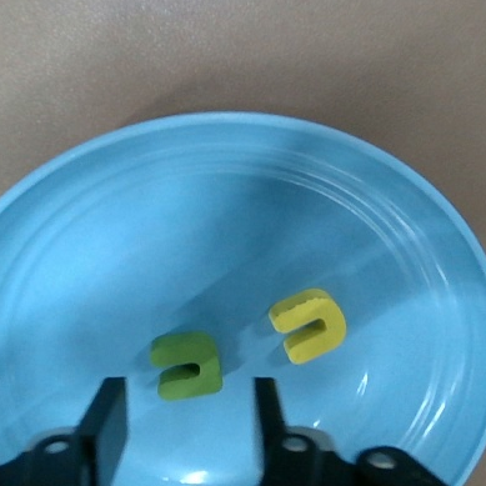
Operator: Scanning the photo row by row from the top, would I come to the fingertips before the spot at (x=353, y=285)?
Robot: No
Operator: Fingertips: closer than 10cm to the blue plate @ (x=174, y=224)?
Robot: Yes
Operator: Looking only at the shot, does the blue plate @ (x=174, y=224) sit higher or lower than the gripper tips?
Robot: Higher
